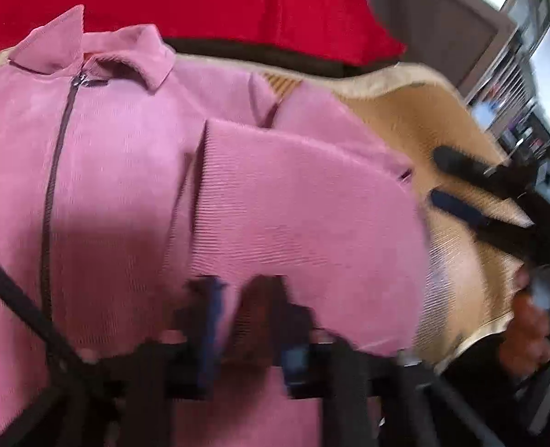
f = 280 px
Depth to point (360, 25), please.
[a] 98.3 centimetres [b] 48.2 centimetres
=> [b]
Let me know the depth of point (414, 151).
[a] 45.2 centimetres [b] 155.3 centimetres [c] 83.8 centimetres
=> [a]
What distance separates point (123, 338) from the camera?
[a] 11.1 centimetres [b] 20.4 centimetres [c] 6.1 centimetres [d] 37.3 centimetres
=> [a]
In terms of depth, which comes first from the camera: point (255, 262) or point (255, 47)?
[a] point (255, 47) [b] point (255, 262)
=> [b]
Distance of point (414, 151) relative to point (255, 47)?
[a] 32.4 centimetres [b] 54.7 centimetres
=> [a]
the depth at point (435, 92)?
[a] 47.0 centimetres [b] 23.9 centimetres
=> [a]
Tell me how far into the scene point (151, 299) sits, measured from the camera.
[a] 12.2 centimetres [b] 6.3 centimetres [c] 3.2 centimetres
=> [a]
